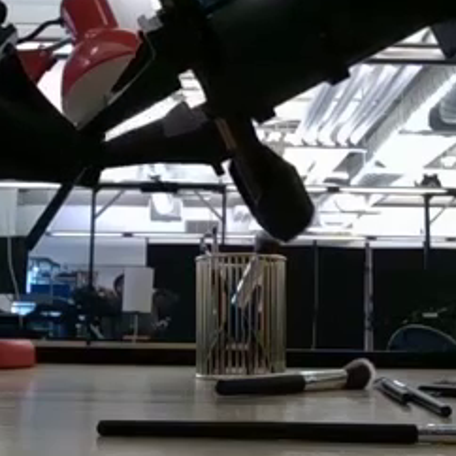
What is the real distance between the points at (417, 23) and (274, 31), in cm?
7.6
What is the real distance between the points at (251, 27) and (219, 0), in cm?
4.2
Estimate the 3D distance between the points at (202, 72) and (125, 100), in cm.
4.5
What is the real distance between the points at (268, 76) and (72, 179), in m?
0.110
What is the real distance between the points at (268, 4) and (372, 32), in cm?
5.3
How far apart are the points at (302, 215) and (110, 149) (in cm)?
11.1
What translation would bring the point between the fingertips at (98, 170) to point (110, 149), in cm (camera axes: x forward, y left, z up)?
-0.1, -0.6, 1.1
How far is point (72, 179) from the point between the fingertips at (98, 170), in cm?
1.5
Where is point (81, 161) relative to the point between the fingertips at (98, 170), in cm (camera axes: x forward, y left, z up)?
-1.4, 0.6, 0.2
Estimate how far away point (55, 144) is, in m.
0.295
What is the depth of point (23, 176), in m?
0.305
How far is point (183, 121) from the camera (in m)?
0.319
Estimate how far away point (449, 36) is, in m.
0.316
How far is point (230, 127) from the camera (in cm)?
33.3
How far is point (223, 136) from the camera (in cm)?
32.3
